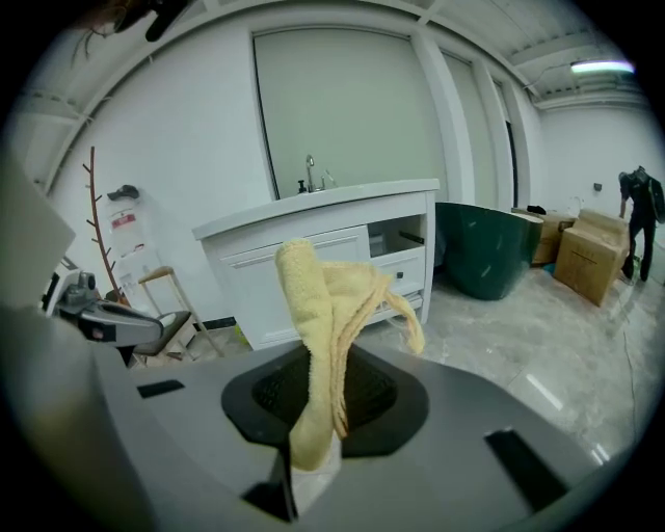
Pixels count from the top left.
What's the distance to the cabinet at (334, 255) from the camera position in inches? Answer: 24.5 in.
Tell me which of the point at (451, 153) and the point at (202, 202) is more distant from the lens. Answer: The point at (451, 153).
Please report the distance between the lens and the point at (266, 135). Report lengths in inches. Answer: 36.2 in.
